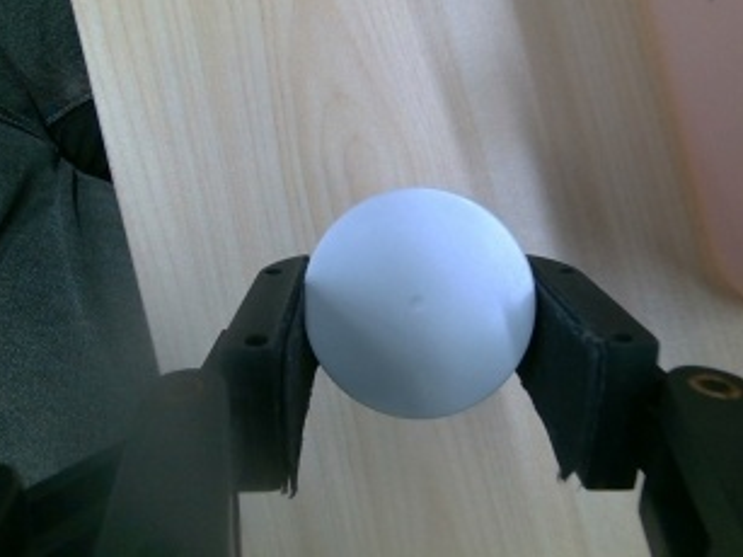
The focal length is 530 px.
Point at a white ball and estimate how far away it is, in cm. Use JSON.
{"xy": [417, 303], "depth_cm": 8.6}
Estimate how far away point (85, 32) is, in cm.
16.0
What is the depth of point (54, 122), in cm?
29.4
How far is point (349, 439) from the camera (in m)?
0.153
